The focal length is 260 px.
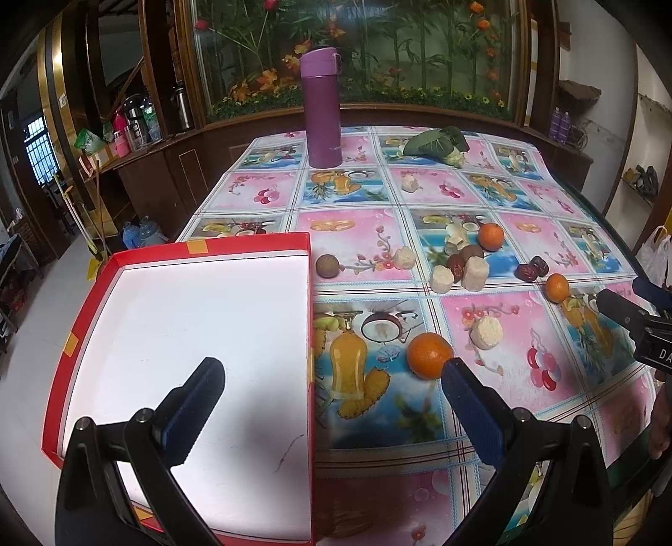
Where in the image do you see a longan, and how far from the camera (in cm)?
(326, 265), 24.0 cm

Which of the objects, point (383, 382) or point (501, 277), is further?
point (501, 277)

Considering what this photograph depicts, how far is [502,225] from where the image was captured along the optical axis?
0.30 metres

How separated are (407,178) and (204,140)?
1.31 meters

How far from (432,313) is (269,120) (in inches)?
50.56

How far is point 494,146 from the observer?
1.569 feet

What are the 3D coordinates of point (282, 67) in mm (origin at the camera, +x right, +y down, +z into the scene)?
(-247, -1058, 918)

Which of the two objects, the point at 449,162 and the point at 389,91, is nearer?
the point at 449,162

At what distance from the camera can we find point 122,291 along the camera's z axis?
0.23 m

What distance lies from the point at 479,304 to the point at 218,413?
0.24 meters

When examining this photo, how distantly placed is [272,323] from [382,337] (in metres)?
0.09

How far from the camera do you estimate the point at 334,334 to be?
0.21 meters

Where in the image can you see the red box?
(126, 268)

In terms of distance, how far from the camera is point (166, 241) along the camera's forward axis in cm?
133.4

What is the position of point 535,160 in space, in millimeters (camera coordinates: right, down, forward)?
(529, -324, 463)

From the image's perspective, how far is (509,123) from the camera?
98.2cm

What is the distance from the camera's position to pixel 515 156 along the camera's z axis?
0.47m

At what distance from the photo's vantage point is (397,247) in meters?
0.28

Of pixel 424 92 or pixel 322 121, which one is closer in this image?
pixel 322 121
